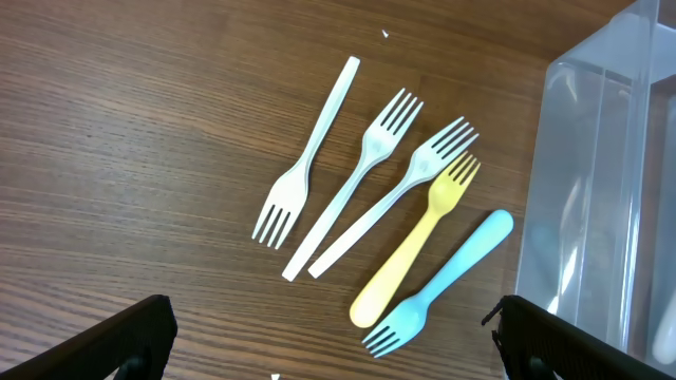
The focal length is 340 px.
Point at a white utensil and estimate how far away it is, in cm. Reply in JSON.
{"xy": [287, 196], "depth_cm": 25.4}
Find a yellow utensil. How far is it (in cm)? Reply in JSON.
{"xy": [451, 183], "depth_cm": 27.8}
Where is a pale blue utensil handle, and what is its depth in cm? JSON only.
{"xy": [493, 230], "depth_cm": 27.6}
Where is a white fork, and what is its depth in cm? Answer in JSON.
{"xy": [386, 131], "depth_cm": 27.5}
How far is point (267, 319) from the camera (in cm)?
24.4
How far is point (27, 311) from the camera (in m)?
0.22
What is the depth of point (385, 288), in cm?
25.2
